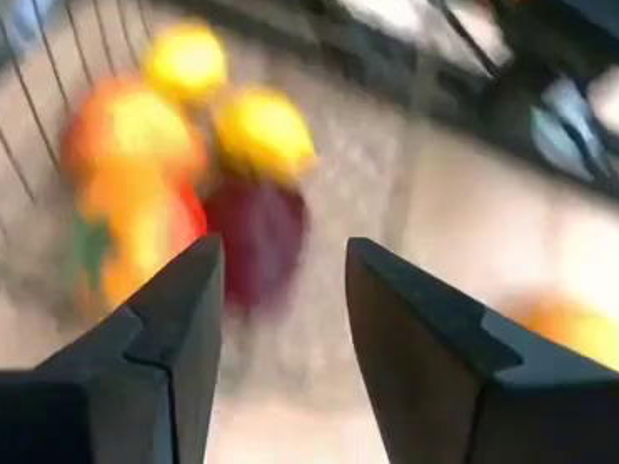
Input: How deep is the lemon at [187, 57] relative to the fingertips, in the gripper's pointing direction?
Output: 27.5 cm
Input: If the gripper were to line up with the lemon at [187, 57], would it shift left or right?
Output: left
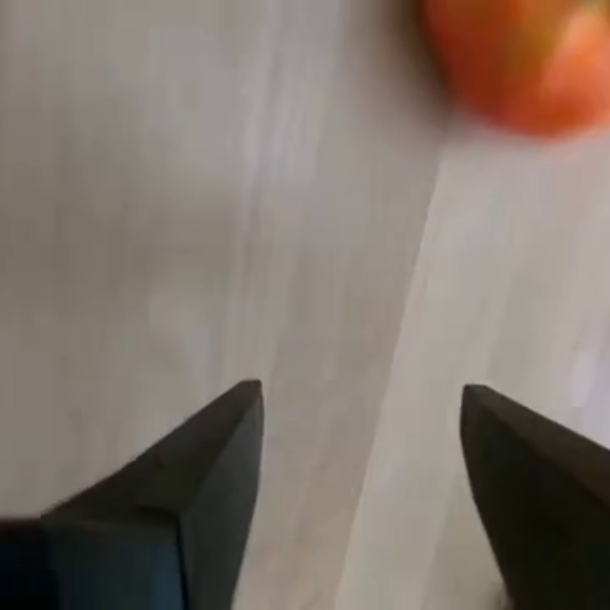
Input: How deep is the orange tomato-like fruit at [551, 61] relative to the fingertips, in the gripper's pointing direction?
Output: 6.1 cm
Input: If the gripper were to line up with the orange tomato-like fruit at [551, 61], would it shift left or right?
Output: right
